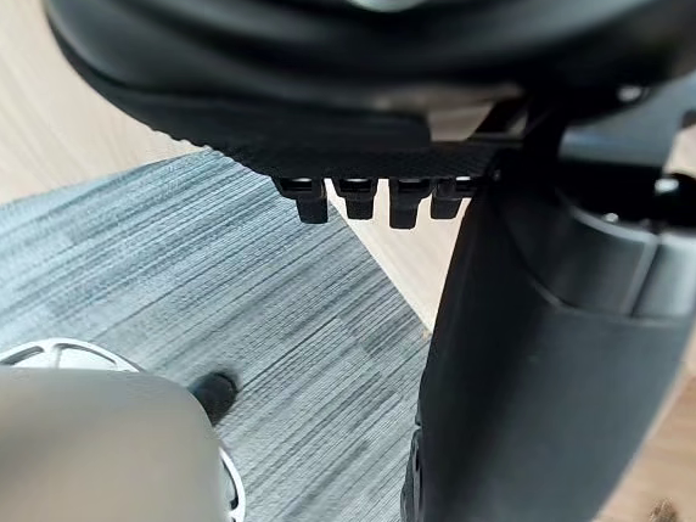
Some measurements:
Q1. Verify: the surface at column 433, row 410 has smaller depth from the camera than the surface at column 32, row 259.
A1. yes

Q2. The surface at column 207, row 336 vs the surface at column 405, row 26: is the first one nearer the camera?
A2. no

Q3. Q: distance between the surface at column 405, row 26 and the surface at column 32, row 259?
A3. roughly 0.69 m

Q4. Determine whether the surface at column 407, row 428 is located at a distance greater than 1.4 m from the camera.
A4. no

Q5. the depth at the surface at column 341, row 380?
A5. roughly 0.60 m

